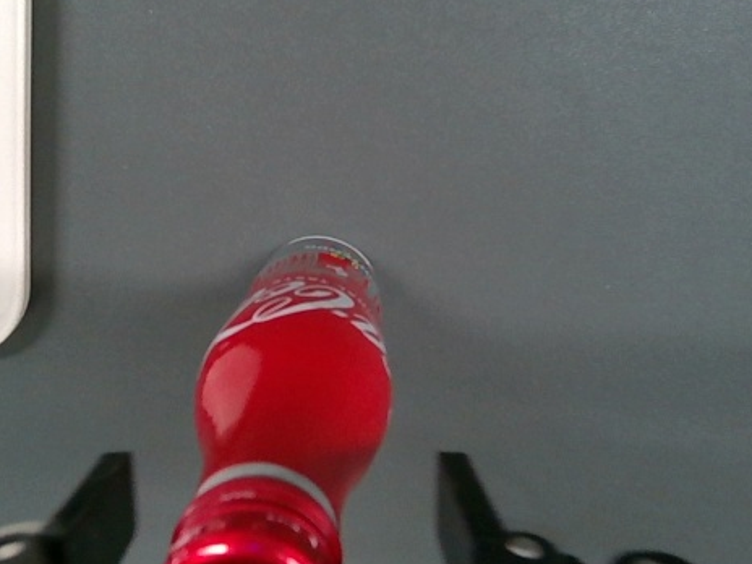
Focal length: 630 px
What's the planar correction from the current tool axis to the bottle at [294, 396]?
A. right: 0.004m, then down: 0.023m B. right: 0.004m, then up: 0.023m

B.

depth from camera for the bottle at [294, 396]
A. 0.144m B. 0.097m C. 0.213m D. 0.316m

A.

